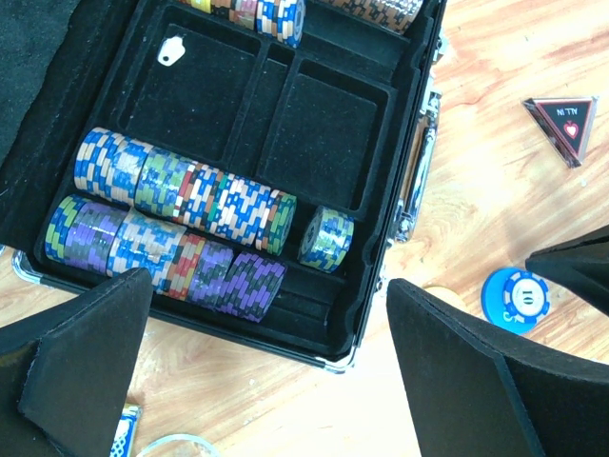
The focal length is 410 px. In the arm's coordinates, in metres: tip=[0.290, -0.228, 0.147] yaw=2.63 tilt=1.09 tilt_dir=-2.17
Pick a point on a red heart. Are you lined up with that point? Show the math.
Red heart: pixel (572, 129)
Where the gripper would land if lowered vertically: (242, 296)
Offset right in the picture ~ 0.278 m
Offset up in the picture ~ 0.150 m
Picture right, in the arm's axes = (cos(yaw), sin(yaw)) = (cos(2.63), sin(2.63)) = (-0.872, 0.490)
Picture up, in the arm's axes = (-sin(yaw), cos(yaw)) = (-0.490, -0.872)
Move = offset right * picture right + offset up * picture up = 0.278 * (-0.872, 0.490) + 0.150 * (-0.490, -0.872) = (-0.316, 0.005) m
Target = tip + move = (0.290, -0.228) + (-0.316, 0.005) = (-0.026, -0.223) m
Distance to move = sqrt((-0.316)**2 + 0.005**2) = 0.316 m
Lined up (within 0.02 m)? 0.316 >= 0.02, so no
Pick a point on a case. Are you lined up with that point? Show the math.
Case: pixel (300, 118)
Where the gripper would land if lowered vertically: (242, 296)
Offset right in the picture ~ 0.041 m
Offset up in the picture ~ 0.132 m
Picture right, in the arm's axes = (cos(yaw), sin(yaw)) = (cos(2.63), sin(2.63)) = (-0.872, 0.490)
Picture up, in the arm's axes = (-sin(yaw), cos(yaw)) = (-0.490, -0.872)
Move = offset right * picture right + offset up * picture up = 0.041 * (-0.872, 0.490) + 0.132 * (-0.490, -0.872) = (-0.100, -0.095) m
Target = tip + move = (0.290, -0.228) + (-0.100, -0.095) = (0.190, -0.323) m
Distance to move = sqrt((-0.100)**2 + (-0.095)**2) = 0.138 m
Lined up (within 0.02 m)? 0.138 >= 0.02, so no
